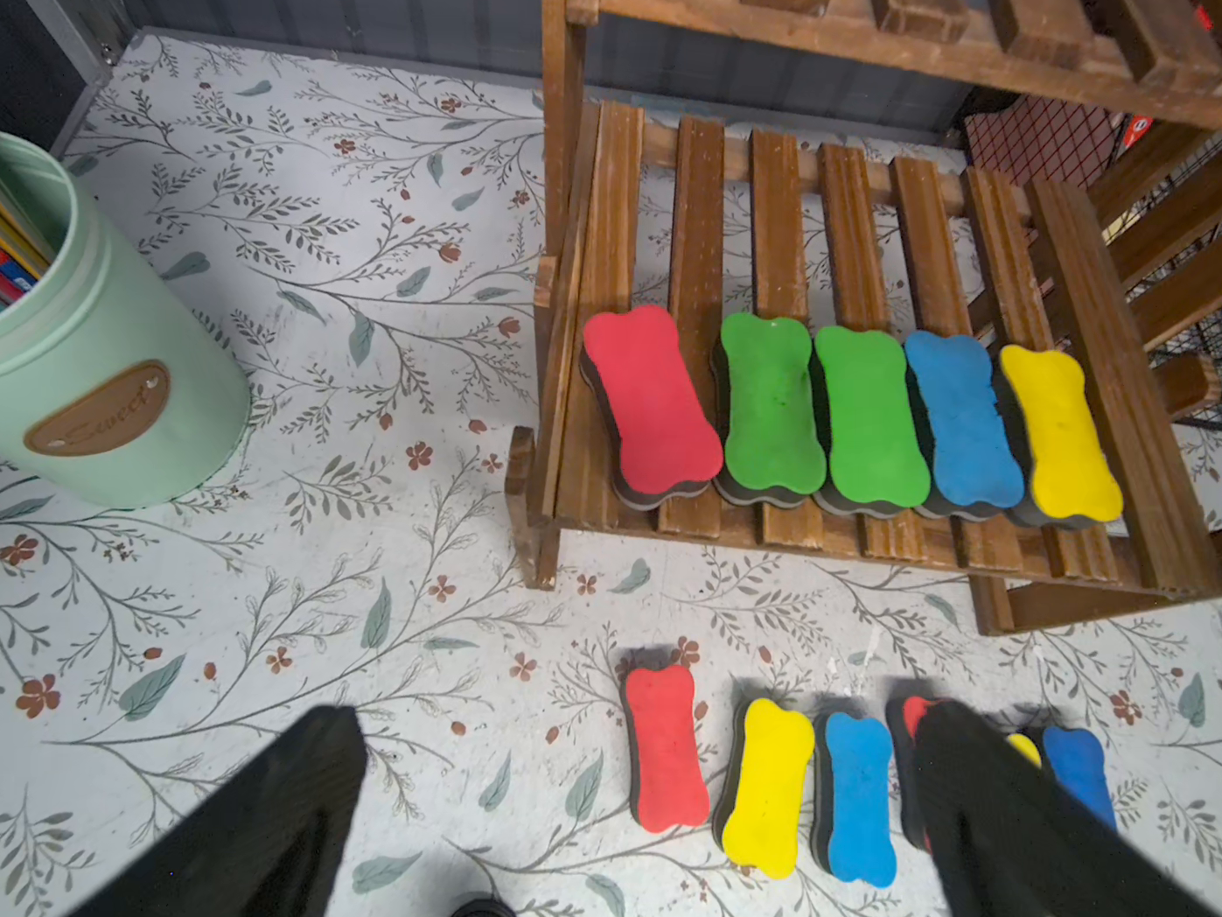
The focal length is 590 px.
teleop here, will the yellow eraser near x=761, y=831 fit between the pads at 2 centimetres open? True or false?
false

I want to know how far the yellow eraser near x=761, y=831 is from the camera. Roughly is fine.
~29 centimetres

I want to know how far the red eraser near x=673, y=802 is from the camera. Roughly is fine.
~29 centimetres

